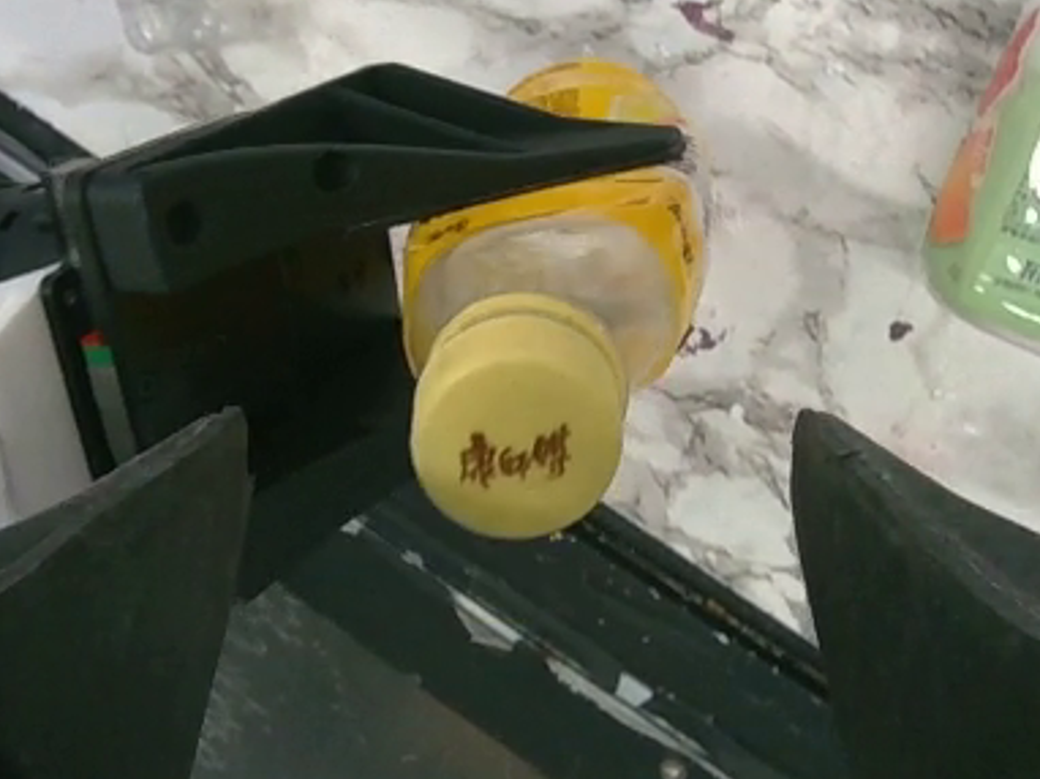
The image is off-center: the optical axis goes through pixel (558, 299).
Input: Give me the signed offset of the bottle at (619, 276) from the camera along each of the axes x right, y down, z forward, in millimeters.
Output: (11, -4, 189)
